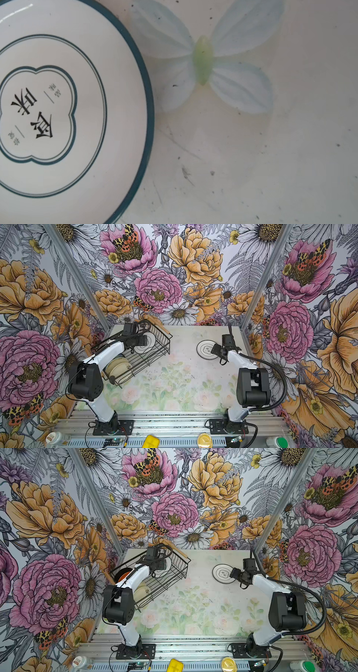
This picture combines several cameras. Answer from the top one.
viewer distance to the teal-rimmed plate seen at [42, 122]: 7 inches.
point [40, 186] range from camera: 7 inches.
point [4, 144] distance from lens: 7 inches.
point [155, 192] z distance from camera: 7 inches.
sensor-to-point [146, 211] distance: 7 inches.
